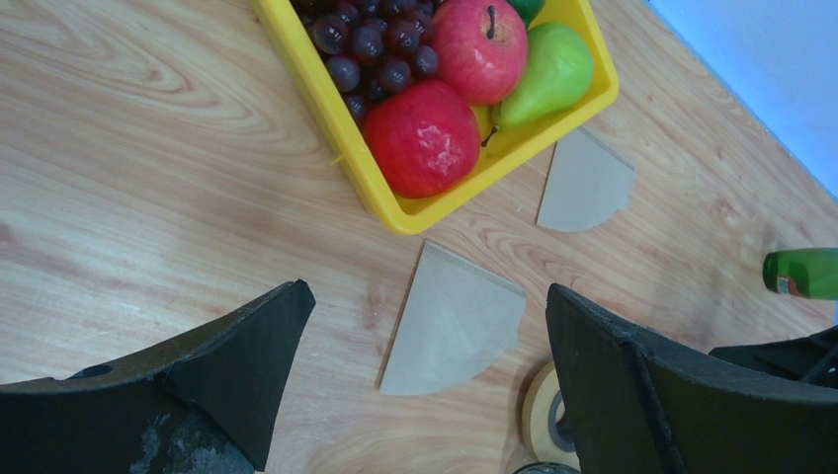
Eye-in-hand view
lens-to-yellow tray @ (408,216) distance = 26 cm
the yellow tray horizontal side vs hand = left
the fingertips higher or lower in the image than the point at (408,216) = lower
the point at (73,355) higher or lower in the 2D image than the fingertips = lower
